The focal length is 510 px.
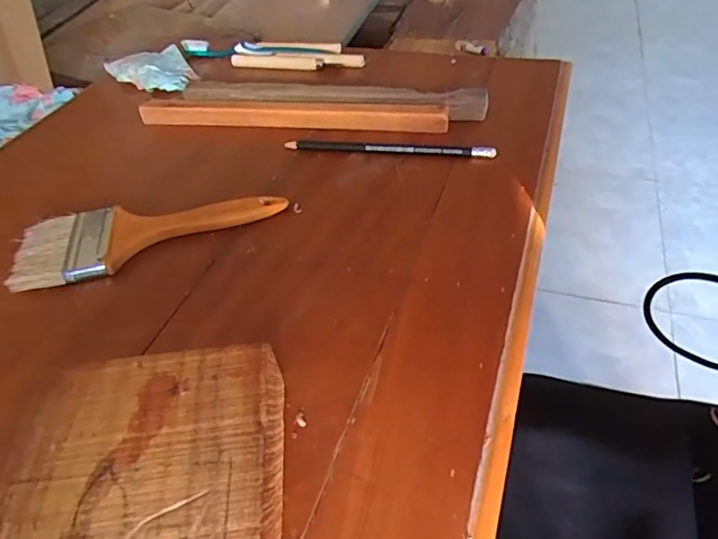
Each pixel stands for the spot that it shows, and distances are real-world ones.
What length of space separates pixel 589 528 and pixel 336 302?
0.643ft

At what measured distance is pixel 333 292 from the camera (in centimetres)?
32.6

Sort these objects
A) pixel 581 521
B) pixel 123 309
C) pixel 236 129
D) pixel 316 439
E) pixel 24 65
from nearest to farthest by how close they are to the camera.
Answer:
pixel 316 439
pixel 581 521
pixel 123 309
pixel 236 129
pixel 24 65

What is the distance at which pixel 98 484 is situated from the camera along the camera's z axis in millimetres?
208

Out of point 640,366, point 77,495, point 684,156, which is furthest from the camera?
point 684,156

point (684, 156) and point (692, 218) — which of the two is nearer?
point (692, 218)

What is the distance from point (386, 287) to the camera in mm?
324

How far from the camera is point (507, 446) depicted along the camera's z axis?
0.825ft

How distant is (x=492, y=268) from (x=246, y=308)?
159mm

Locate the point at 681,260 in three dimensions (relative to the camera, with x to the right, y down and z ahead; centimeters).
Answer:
(79.1, -2.1, 125.0)

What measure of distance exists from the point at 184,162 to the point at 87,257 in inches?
5.53

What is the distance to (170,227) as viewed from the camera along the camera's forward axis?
37.1cm

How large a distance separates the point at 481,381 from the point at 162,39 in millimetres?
1032

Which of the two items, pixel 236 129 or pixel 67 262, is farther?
pixel 236 129

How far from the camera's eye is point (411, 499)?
0.761 feet

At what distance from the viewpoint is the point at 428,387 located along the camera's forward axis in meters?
0.270

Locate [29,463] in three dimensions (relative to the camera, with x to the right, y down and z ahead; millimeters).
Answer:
(-140, 83, 216)

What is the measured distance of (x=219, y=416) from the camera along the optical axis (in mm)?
225

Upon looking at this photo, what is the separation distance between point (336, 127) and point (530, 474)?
12.68 inches

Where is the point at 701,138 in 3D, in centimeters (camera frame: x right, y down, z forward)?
(105.9, -40.5, 157.5)

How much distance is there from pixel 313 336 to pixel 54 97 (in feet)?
2.112

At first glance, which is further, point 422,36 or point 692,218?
point 692,218

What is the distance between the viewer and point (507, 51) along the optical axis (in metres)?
1.144
